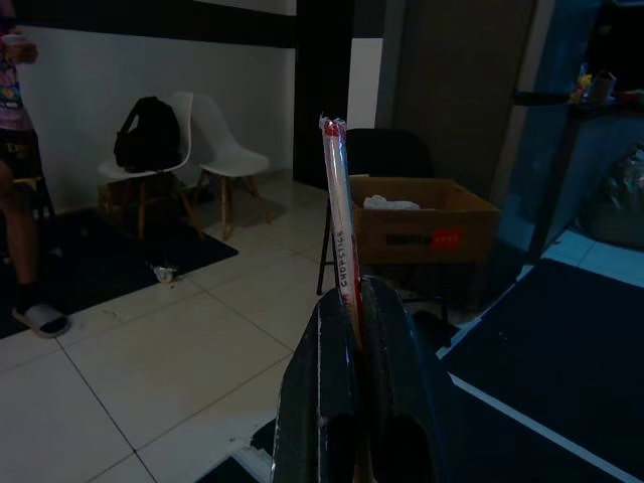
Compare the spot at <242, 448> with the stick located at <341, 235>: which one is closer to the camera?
The stick located at <341, 235>

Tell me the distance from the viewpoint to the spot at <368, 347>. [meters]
0.080 m

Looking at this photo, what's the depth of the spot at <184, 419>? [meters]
1.144 m

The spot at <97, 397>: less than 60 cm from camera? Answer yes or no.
No

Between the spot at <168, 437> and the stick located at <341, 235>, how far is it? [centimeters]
120.4 cm

